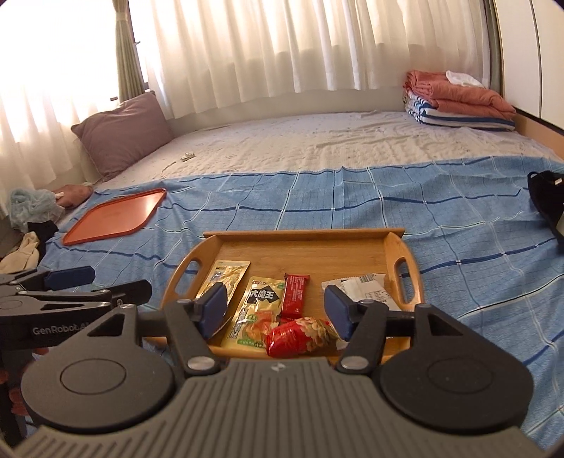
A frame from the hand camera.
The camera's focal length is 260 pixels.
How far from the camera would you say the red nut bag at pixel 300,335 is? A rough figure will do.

Somewhere near 266 mm.

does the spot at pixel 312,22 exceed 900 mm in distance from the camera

Yes.

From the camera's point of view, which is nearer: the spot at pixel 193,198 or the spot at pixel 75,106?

The spot at pixel 193,198 is closer.

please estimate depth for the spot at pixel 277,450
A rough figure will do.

About 32 mm from the camera.

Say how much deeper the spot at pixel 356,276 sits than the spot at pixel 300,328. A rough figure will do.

Roughly 111 mm.

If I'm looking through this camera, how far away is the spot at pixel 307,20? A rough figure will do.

1135 mm from the camera.

